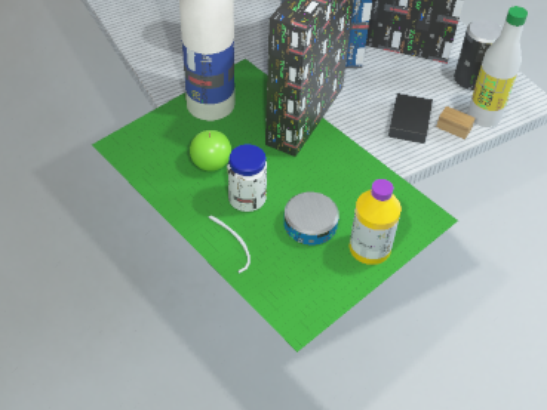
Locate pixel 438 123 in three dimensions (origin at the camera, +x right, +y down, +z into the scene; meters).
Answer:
(0.291, -0.145, 1.362)

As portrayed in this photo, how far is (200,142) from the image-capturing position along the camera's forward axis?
124.7cm

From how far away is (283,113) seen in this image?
4.096ft

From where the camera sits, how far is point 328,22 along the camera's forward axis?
3.892ft

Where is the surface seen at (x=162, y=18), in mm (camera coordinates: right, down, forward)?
(-228, -383, 1545)

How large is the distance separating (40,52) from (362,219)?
1678 mm

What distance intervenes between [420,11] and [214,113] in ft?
1.404

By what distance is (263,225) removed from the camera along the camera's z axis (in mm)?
1222

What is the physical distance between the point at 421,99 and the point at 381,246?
0.357 metres

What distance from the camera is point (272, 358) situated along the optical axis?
1.794 metres

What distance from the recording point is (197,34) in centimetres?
121.4

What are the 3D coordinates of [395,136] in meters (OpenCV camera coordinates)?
(0.213, -0.120, 1.347)

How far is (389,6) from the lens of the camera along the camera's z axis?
1.419 metres

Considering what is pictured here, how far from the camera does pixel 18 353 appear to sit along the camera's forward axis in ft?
5.839

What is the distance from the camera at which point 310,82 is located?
48.14 inches
